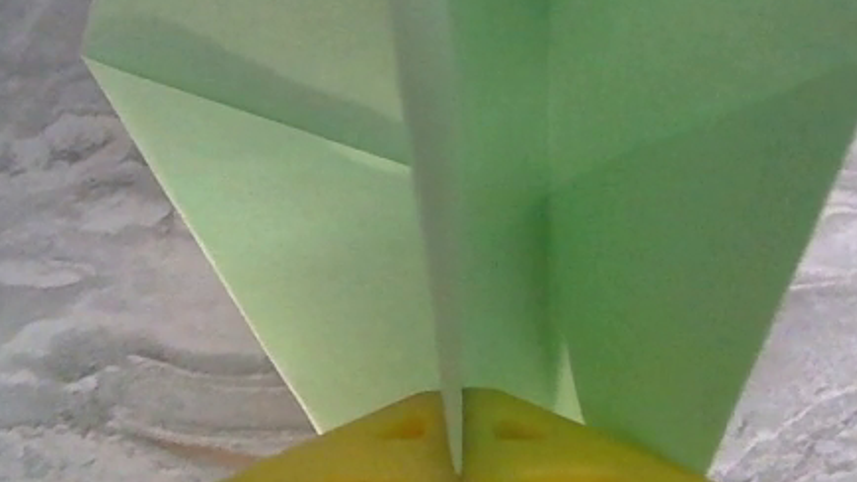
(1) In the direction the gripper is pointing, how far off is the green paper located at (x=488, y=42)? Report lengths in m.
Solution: 0.017 m.
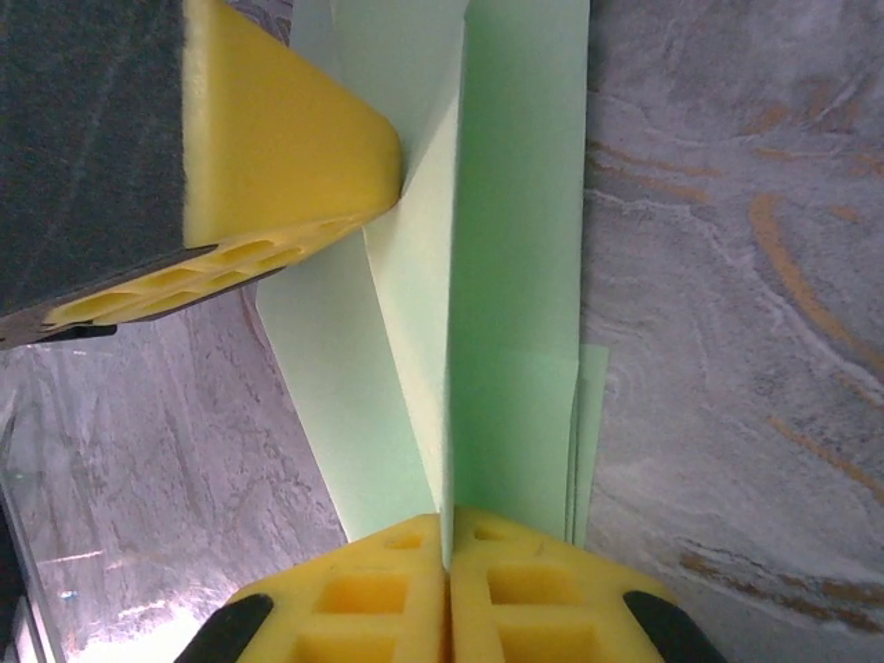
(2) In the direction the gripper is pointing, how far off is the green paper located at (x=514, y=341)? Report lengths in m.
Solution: 0.016 m.
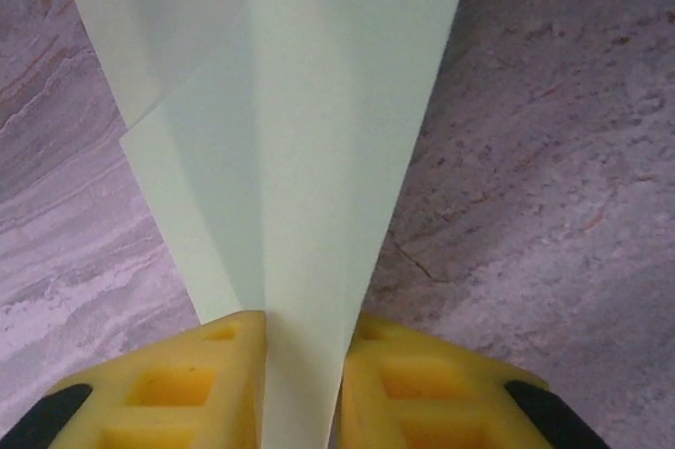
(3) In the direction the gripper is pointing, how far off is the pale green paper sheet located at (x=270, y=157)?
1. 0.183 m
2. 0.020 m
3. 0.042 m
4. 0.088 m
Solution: 2. 0.020 m
